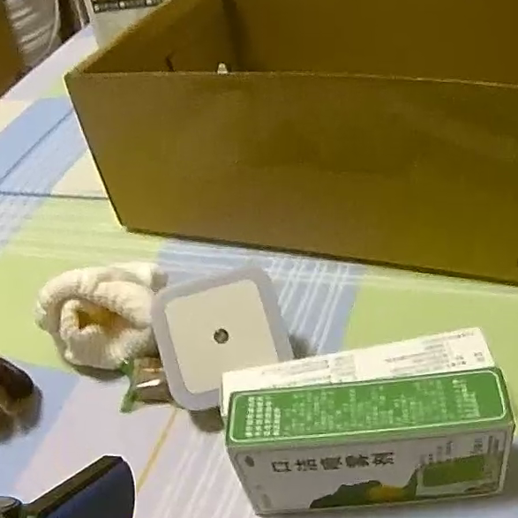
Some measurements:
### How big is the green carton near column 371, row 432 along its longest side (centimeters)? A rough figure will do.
11cm

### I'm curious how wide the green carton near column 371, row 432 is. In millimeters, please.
73mm

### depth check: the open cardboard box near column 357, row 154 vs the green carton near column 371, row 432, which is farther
The open cardboard box

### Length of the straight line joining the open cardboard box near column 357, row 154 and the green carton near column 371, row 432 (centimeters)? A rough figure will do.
16cm

